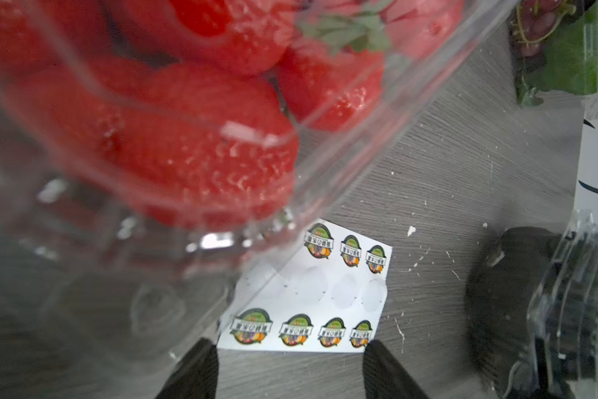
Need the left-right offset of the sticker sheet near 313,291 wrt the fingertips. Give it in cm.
1.6 cm to the right
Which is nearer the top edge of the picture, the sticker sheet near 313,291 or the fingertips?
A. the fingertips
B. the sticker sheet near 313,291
B
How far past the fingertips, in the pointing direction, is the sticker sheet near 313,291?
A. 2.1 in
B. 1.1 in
A
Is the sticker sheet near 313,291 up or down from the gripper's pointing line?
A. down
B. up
A
